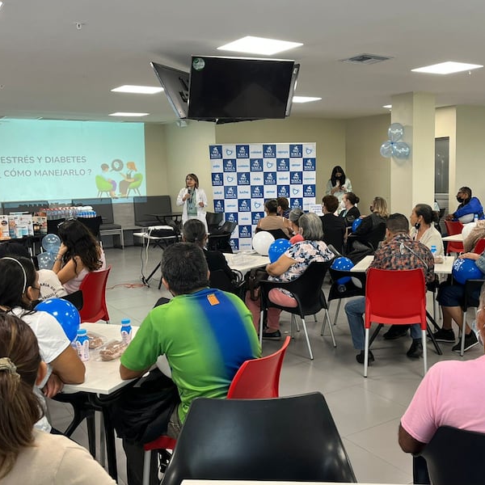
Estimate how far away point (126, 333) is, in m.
2.98
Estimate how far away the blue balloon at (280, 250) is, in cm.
542.6
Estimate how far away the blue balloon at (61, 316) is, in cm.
277.7
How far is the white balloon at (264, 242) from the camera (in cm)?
664.1
